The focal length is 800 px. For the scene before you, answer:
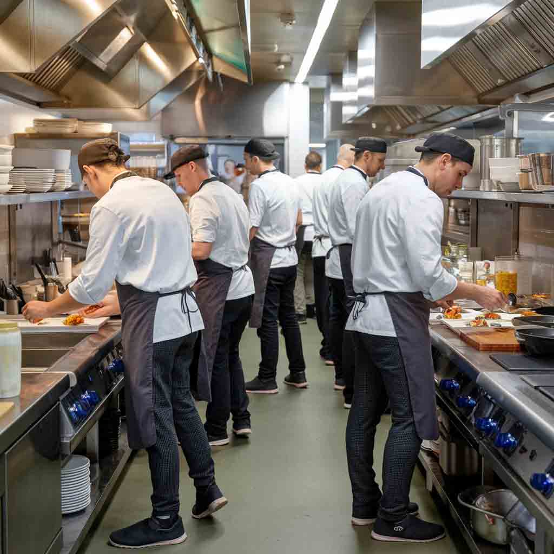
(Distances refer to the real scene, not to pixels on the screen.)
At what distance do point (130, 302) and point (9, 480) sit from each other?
37.4 inches

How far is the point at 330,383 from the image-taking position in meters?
6.02

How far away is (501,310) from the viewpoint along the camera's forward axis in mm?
4066

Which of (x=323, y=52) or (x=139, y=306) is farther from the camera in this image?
(x=323, y=52)

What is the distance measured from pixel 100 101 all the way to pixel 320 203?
83.3 inches

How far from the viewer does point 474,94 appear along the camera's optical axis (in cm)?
528

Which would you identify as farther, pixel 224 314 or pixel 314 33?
pixel 314 33

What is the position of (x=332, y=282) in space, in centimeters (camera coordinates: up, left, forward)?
(-4, -39, 555)

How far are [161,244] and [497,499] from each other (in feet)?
5.32

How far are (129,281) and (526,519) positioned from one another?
5.49 feet

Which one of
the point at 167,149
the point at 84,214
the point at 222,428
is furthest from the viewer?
the point at 167,149

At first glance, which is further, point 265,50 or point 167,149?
point 167,149

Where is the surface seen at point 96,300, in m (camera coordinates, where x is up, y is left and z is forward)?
(-0.09, 0.69, 3.05)

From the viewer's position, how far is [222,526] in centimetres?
349

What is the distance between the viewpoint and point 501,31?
14.7 ft

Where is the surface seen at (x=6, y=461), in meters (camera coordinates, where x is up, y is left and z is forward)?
(-0.52, 0.77, 2.27)

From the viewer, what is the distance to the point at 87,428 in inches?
122

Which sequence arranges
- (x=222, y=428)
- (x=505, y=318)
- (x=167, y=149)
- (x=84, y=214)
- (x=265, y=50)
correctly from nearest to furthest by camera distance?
(x=505, y=318) < (x=222, y=428) < (x=84, y=214) < (x=265, y=50) < (x=167, y=149)

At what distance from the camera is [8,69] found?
351 cm

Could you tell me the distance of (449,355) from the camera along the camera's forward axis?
332 cm

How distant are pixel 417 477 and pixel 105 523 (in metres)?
1.57

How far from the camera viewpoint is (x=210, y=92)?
10.3m

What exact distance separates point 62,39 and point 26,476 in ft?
6.46
